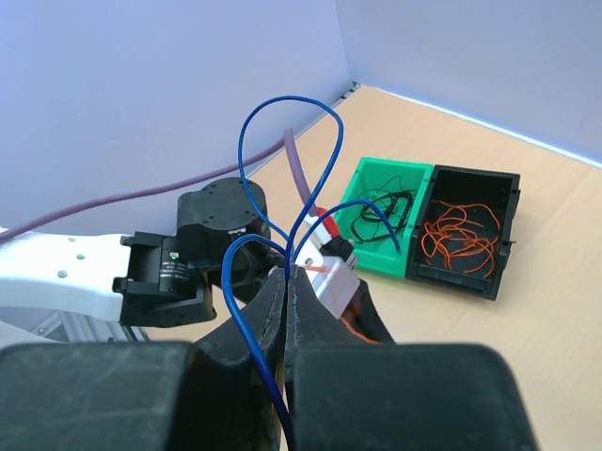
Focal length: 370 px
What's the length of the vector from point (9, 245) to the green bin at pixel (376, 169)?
49.5 cm

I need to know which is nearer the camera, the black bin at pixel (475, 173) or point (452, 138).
The black bin at pixel (475, 173)

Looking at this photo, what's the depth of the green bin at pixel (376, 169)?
61.7 cm

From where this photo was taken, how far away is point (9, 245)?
28.3 cm

